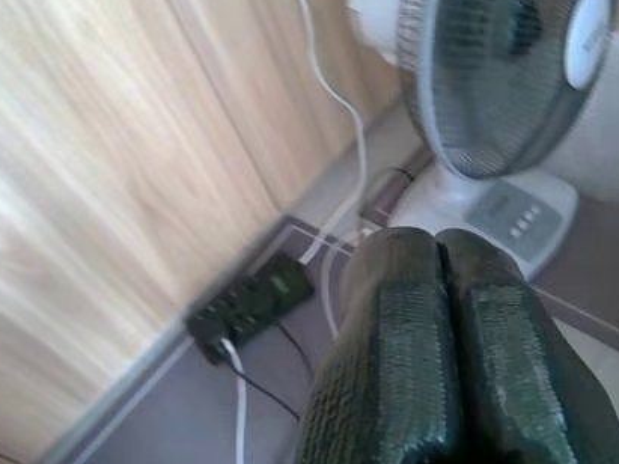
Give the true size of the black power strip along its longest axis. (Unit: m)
0.198 m
